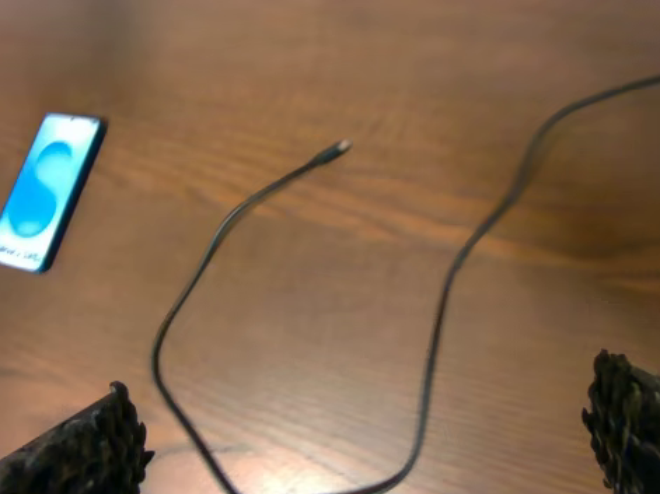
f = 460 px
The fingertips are 243mm off the table.
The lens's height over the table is 341mm.
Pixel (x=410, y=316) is 0mm above the table.
